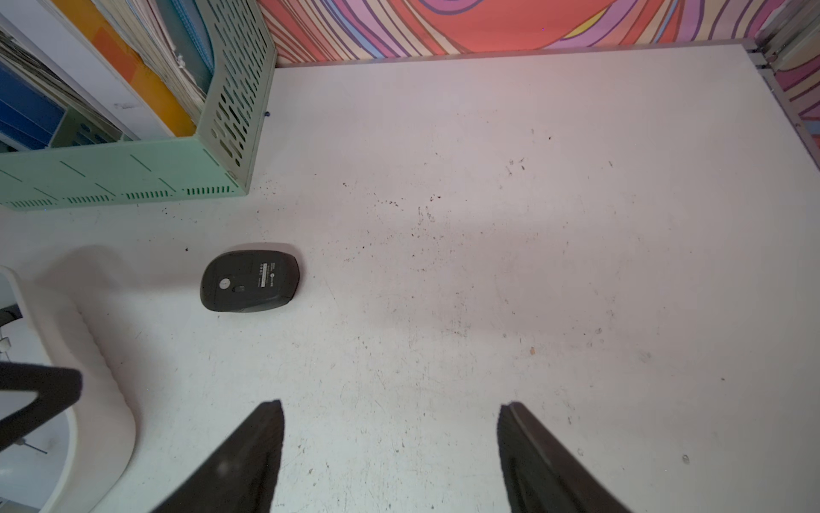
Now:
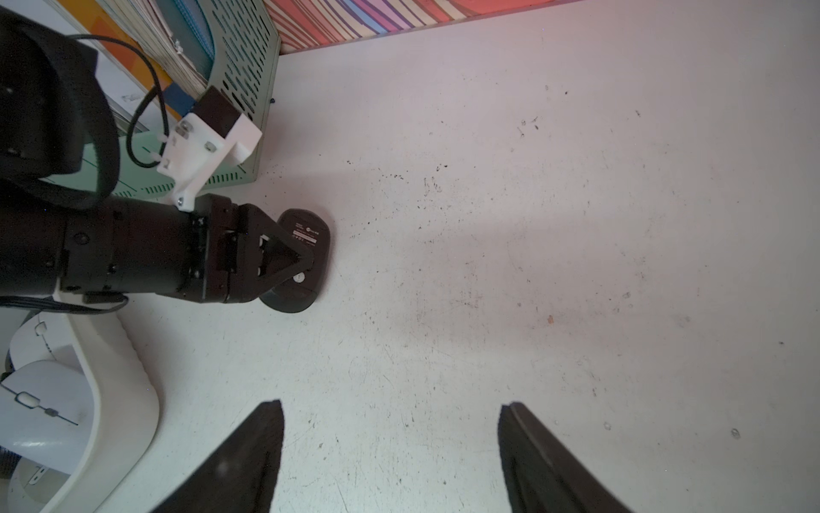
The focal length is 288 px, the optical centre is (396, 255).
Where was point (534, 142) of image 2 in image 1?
[521, 182]
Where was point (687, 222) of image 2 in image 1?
[650, 266]
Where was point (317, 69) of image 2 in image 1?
[315, 86]
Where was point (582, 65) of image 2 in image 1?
[564, 113]
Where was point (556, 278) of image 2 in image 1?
[538, 311]
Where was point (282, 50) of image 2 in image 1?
[278, 63]
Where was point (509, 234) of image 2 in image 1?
[497, 267]
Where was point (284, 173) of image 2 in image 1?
[278, 189]
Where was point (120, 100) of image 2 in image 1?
[111, 107]
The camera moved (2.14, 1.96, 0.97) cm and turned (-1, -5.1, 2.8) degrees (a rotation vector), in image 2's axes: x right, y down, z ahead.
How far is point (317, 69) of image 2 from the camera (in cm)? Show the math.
Match in image 1: (315, 86)
Lens distortion: small, but non-square pixels can throw off triangulation
Depth ≈ 42.1 cm
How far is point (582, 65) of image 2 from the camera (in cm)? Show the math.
Match in image 1: (564, 113)
Lens distortion: small, but non-square pixels can throw off triangulation
Depth ≈ 33.1 cm
